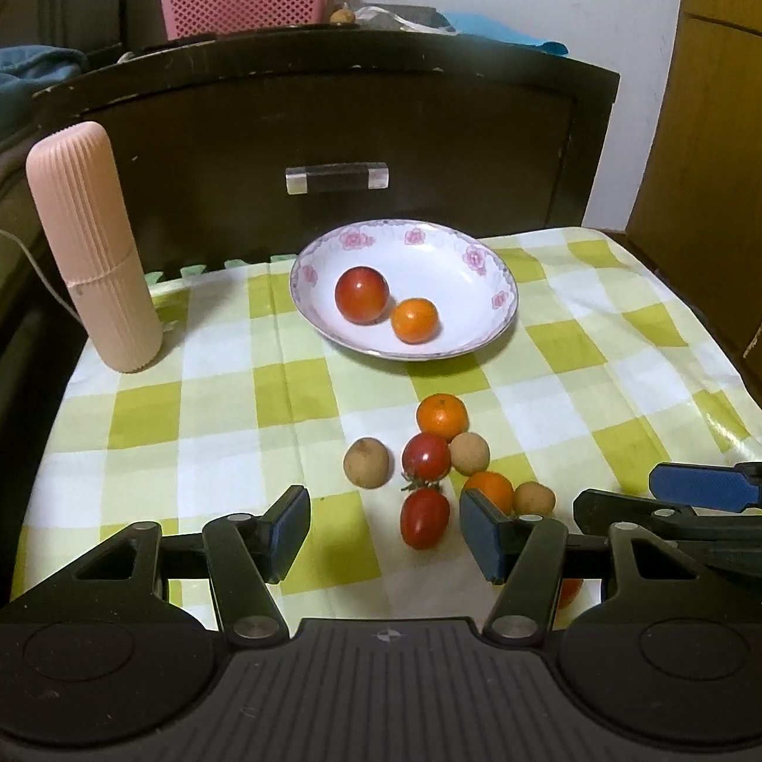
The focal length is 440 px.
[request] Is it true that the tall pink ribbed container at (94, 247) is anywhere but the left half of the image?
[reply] no
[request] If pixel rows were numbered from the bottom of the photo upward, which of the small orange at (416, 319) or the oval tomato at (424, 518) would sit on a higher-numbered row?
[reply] the small orange
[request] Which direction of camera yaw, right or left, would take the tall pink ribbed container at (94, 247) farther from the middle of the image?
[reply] right
